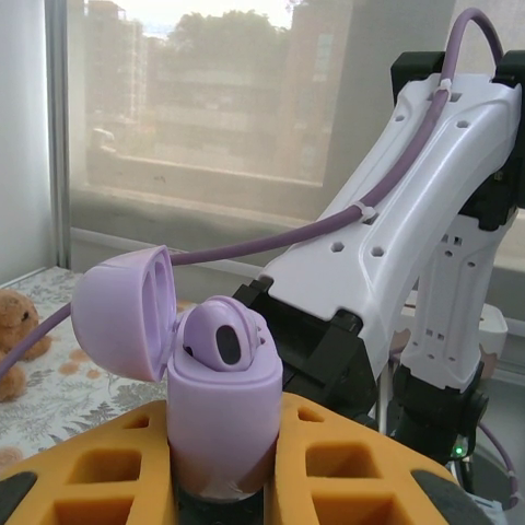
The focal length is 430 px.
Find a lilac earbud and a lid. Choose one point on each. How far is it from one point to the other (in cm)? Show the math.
Lilac earbud: at (221, 338), depth ≈ 7.1 cm
Lid: at (124, 300), depth ≈ 7.0 cm
Offset across the image ≈ 1.7 cm
Depth offset = 7.1 - 7.0 = 0.1 cm
Distance = sqrt(offset across the image^2 + depth offset^2) = sqrt(1.7^2 + 0.1^2) = 1.7 cm
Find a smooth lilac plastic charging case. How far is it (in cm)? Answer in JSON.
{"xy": [223, 393], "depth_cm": 6.6}
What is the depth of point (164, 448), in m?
0.07
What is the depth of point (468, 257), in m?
0.34
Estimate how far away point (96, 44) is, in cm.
88.4
